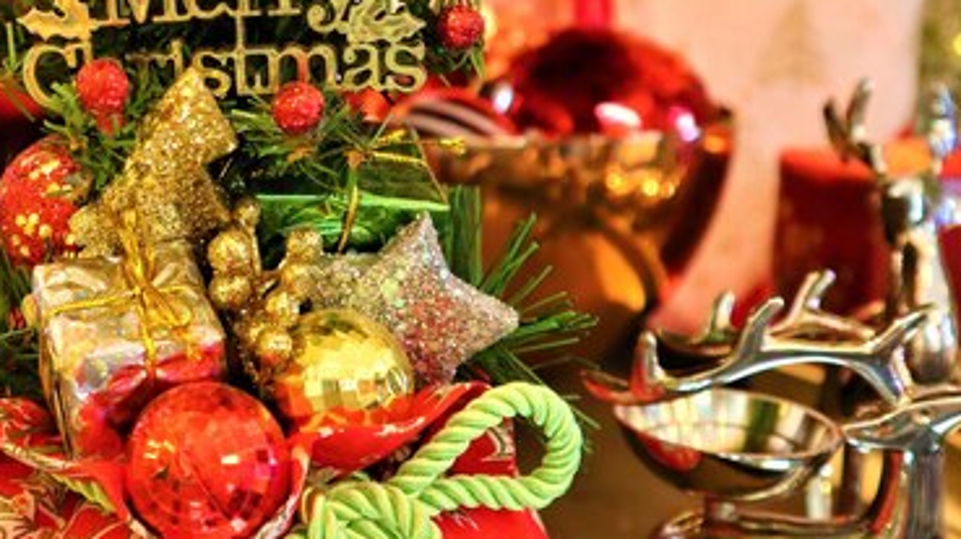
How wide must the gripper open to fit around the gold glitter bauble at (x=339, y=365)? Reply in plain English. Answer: Maybe 36 mm.
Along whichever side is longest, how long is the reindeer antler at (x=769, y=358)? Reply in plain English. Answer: 105 mm or so.
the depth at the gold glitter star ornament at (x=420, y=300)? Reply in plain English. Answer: That's 632 mm.
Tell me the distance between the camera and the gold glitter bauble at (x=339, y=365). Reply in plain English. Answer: The depth is 600 mm.
